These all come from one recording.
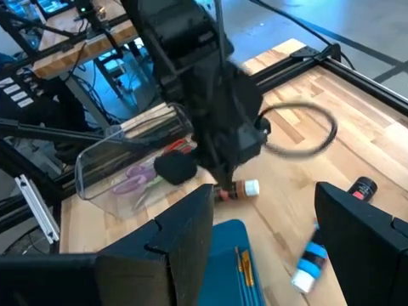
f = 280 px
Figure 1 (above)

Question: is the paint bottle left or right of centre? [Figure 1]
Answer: right

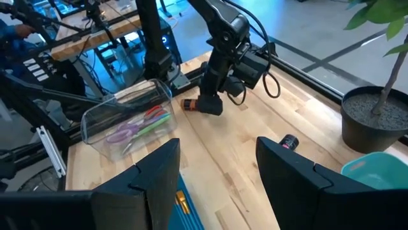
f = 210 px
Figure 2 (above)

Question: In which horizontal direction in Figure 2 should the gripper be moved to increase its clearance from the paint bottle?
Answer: left

